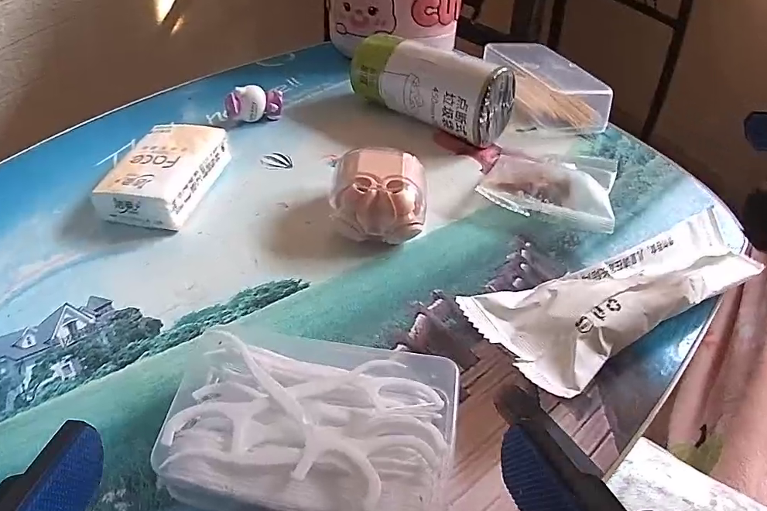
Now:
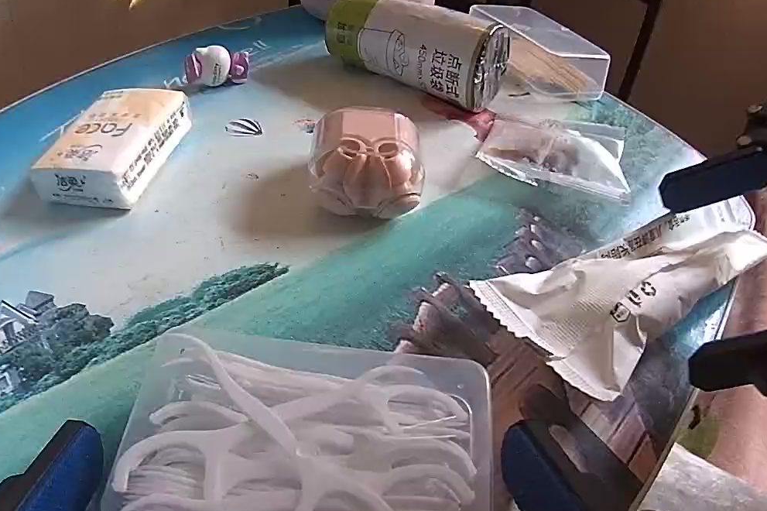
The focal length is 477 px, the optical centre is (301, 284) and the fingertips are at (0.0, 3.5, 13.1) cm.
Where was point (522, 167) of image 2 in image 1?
[516, 199]
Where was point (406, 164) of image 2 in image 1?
[410, 198]
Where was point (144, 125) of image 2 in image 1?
[190, 158]
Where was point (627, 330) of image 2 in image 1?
[590, 340]
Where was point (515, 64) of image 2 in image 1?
[524, 101]
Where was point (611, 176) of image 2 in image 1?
[599, 206]
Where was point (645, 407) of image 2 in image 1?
[611, 408]
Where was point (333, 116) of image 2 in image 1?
[352, 155]
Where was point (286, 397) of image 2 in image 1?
[298, 381]
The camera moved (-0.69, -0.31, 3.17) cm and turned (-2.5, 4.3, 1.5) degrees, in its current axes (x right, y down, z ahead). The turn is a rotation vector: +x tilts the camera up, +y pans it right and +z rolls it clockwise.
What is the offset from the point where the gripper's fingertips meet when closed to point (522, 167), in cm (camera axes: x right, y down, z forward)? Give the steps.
In image 1: (516, 199)
Lens distortion: significant, but it mostly cancels in the depth
Corrected for the turn = (516, 199) rotated by (2.5, -4.3, -1.5) degrees = (473, 175)
Shift in x = 473 − 522 = -49 px
Pixels from centre = 473 − 301 = 172 px
Depth = (focal length × move right − pixels from centre × move ahead) / shift = (477 × (-0.69) − 172 × 3.17) / (-49) = (-329.13 − 545.24) / (-49) = -874.37 / (-49) = 17.8 cm
Right of the camera ≈ 9.1 cm
Down from the camera ≈ -4.9 cm
Offset = (right, down, depth) − fingertips = (9.1, -4.9, 17.8) − (0.0, 3.5, 13.1) = (9.1, -8.4, 4.7) cm
Between the fingers? no
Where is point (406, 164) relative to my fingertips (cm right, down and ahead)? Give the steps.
In image 1: (410, 198)
Lens distortion: small
Corrected for the turn = (410, 198) rotated by (2.5, -4.3, -1.5) degrees = (371, 175)
Shift in x = 371 − 406 = -35 px
Pixels from centre = 371 − 301 = 70 px
Depth = (focal length × move right − pixels from centre × move ahead) / shift = (477 × (-0.69) − 70 × 3.17) / (-35) = (-329.13 − 221.9) / (-35) = -551.03 / (-35) = 15.7 cm
Right of the camera ≈ 3.6 cm
Down from the camera ≈ -4.1 cm
Offset = (right, down, depth) − fingertips = (3.6, -4.1, 15.7) − (0.0, 3.5, 13.1) = (3.6, -7.6, 2.6) cm
Between the fingers? no
